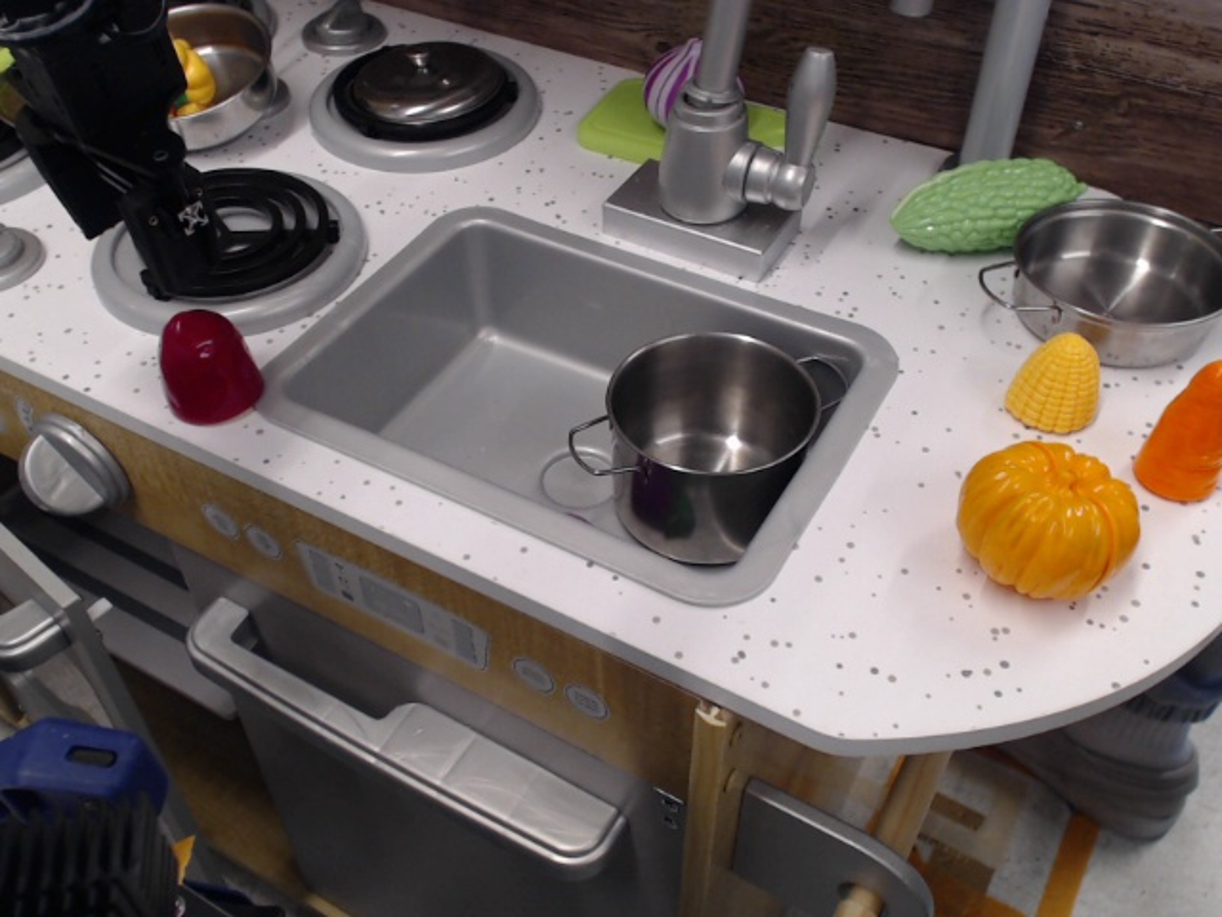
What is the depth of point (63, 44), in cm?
38.3
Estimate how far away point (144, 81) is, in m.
0.413
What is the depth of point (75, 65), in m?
0.390
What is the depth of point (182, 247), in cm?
44.3
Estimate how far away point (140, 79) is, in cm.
41.2
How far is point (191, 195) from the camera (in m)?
0.417
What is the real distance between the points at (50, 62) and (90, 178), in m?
0.085
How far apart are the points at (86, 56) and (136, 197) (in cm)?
4.8
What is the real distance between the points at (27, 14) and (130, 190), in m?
0.070
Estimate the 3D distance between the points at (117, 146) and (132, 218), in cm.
2.5
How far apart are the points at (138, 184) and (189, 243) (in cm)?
3.1
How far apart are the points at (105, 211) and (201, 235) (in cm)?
5.9
